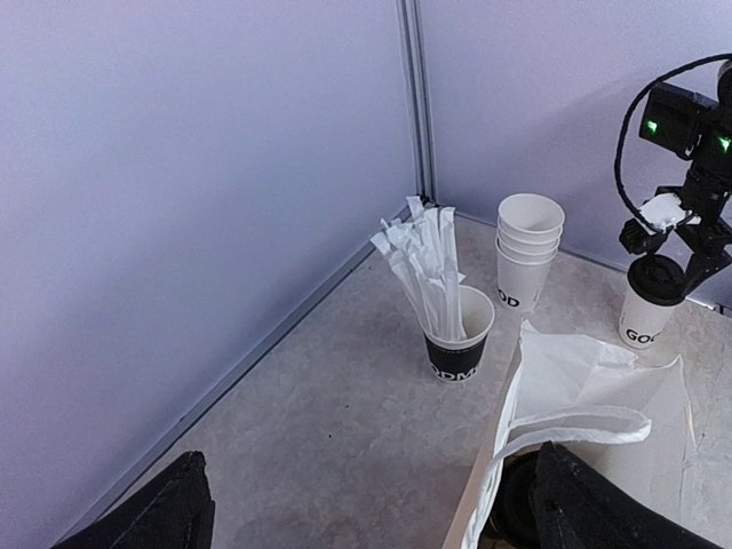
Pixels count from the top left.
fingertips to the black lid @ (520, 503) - right 12.2cm / down 19.6cm / forward 10.1cm
